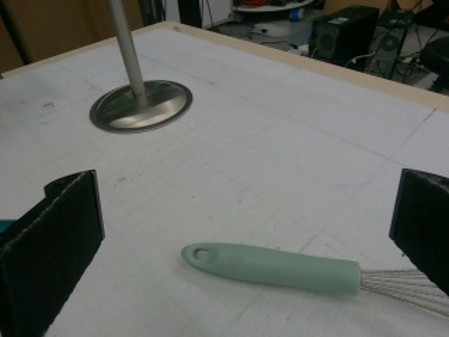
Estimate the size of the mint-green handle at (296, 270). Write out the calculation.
Physical size ~ 12.5 cm
Opposite edges: (181, 253), (360, 280)
Size in the image = sqrt((360 - 181)**2 + (280 - 253)**2) = 181 px
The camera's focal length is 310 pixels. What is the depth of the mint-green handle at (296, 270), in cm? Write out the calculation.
Distance from the camera = focal length * physical size / size in the image = 310 * 12.5 / 181 = 21.4 cm
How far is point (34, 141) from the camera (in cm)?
39.0
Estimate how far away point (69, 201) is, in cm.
7.4
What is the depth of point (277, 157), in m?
0.326
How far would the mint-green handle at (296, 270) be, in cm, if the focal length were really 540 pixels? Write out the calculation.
Distance from the camera = focal length * physical size / size in the image = 540 * 12.5 / 181 = 37.3 cm
